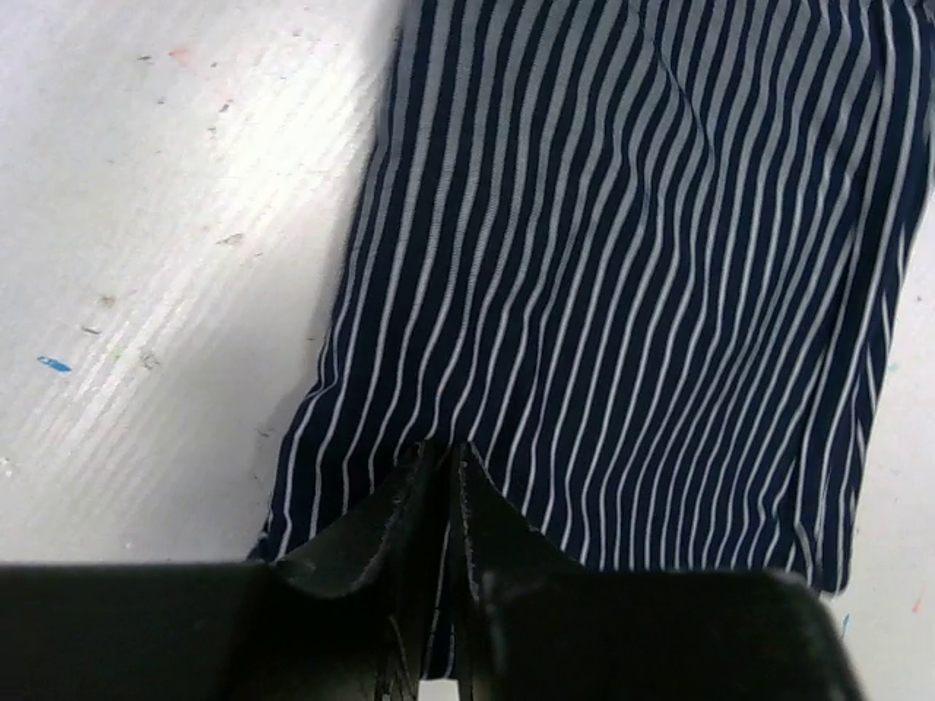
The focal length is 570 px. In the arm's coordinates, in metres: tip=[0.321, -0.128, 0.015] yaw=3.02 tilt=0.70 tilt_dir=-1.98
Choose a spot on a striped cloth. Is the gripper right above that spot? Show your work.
Striped cloth: pixel (637, 215)
Spot straight below the gripper: (445, 449)
Gap right in the image ≈ 0.054 m
Gap up in the image ≈ 0.061 m
Image right, in the arm's axes = (cos(yaw), sin(yaw)) = (cos(3.02), sin(3.02)) = (-0.993, 0.121)
Image up, in the arm's axes = (-sin(yaw), cos(yaw)) = (-0.121, -0.993)
Move = gap right × image right + gap up × image up = 0.054 × (-0.993, 0.121) + 0.061 × (-0.121, -0.993) = (-0.061, -0.054) m
Target = tip + move = (0.321, -0.128) + (-0.061, -0.054) = (0.260, -0.182) m
Distance to move = √((-0.061)² + (-0.054)²) = 0.081 m
Lined up (within 0.02 m)? 0.081 ≥ 0.02, so no
